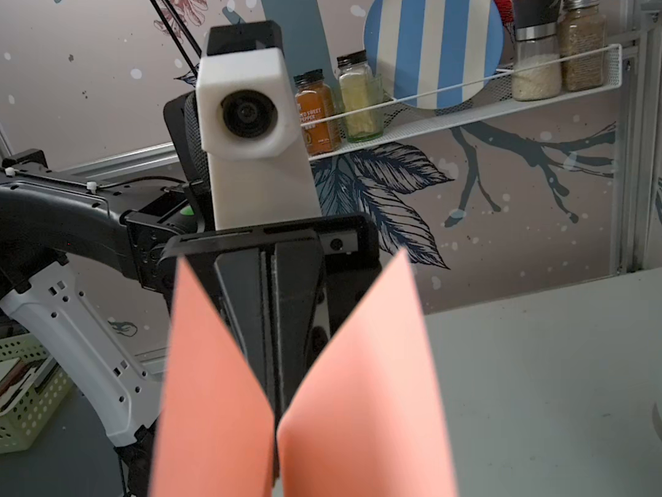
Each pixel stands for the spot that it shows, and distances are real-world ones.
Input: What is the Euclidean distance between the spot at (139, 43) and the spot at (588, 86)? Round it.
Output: Approximately 26 in
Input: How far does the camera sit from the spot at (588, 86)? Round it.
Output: Approximately 23 in
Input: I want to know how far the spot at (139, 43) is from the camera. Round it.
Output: Approximately 23 in
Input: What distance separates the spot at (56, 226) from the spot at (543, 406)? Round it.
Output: Approximately 23 in
